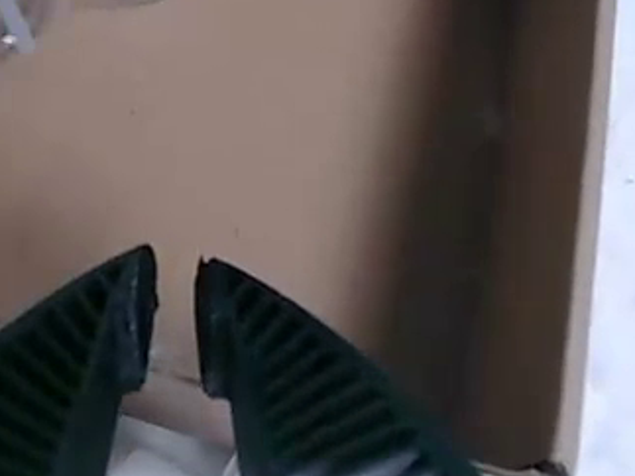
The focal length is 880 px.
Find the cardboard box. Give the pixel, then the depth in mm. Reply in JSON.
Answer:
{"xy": [545, 136], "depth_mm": 214}

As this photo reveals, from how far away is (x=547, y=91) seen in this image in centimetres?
22.3

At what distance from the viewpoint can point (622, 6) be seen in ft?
0.93

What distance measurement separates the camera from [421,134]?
251mm

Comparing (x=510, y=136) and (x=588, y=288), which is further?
(x=510, y=136)

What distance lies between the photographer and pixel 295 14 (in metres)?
0.26

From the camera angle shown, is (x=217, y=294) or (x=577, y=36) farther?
(x=577, y=36)

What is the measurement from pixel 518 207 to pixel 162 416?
97 mm

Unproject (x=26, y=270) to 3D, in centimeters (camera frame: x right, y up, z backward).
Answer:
(-7.1, -0.8, -21.1)

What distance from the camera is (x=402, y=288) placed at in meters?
0.23

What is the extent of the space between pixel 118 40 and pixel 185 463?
118 mm

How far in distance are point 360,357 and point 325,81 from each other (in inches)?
6.03

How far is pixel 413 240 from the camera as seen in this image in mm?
236

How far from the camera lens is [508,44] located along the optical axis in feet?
0.89

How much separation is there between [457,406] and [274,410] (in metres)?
0.12

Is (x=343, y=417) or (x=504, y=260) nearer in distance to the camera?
(x=343, y=417)

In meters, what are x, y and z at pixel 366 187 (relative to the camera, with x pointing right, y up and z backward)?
(0.013, 0.014, -0.240)

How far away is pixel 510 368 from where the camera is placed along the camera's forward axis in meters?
0.19
